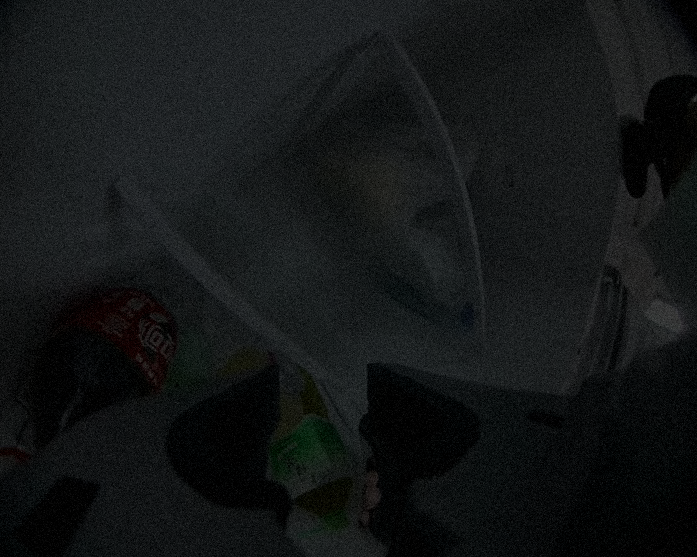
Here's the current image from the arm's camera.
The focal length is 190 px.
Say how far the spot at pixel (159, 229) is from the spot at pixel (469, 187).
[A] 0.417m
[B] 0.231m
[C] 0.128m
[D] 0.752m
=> A
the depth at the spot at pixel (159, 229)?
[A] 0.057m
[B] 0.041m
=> A
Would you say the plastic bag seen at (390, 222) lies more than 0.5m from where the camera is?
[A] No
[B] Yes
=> A
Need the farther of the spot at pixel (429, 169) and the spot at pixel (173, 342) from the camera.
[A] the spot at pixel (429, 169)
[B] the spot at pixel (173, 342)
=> A
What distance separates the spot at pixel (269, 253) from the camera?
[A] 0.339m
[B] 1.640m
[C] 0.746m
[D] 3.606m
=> A
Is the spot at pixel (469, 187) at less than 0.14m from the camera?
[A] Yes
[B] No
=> B
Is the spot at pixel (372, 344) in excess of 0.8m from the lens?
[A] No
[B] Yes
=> A
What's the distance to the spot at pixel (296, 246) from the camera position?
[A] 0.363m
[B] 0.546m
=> A
